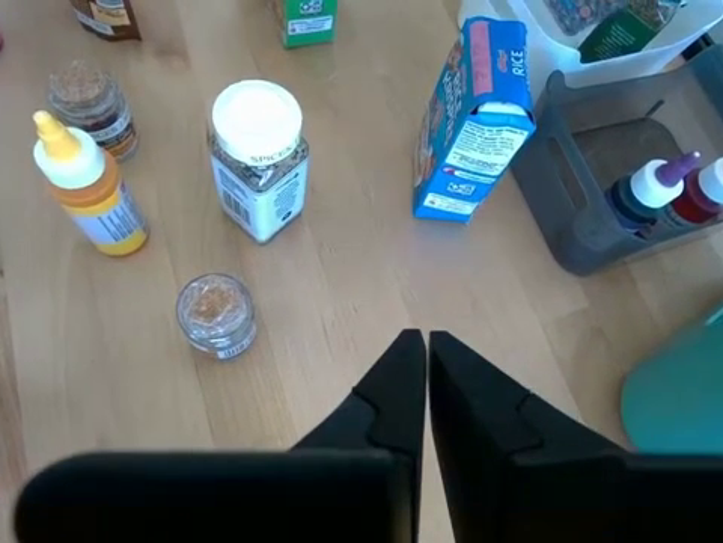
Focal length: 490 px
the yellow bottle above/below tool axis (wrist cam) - up 0.7 centimetres
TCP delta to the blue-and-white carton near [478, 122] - right 4.0 centimetres, up 3.6 centimetres, forward 17.8 centimetres
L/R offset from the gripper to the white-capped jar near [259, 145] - left 7.2 centimetres
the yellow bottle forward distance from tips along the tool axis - 14.6 centimetres
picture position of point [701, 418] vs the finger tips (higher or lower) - lower
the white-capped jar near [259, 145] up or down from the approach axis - up
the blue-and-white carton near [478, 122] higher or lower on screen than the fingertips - higher
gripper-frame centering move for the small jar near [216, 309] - left 9.9 centimetres, down 5.5 centimetres
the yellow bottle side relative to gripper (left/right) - left
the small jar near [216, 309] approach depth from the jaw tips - 13.8 centimetres
